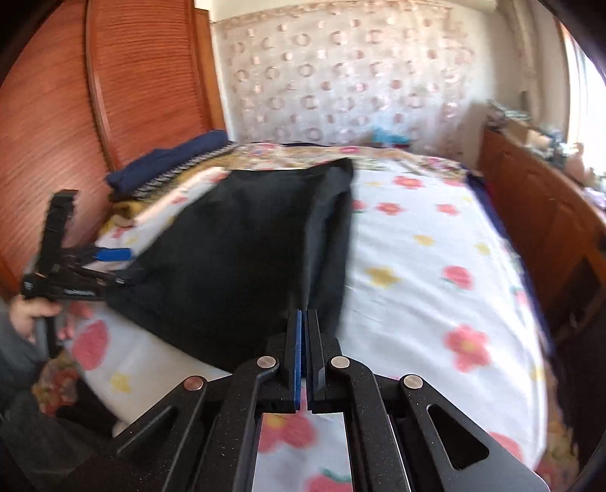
Please tell me the depth of point (440, 216) as seen from the camera. Answer in centimetres. Approximately 40.4 centimeters
how far away is point (160, 394) from the camera in this shot
Answer in centimetres. Approximately 19.2 centimeters
In this photo, does point (466, 372) lie less than 30 centimeters from the point the shot was taken from? Yes
What's the range from the camera to point (436, 108) (centimetres)? Approximately 140.1 centimeters
Give me the range from the camera to point (291, 81). Answer in centimetres. Approximately 162.9 centimeters
How distant is point (122, 310) from point (436, 108) (centimetres)? Approximately 218.8 centimeters
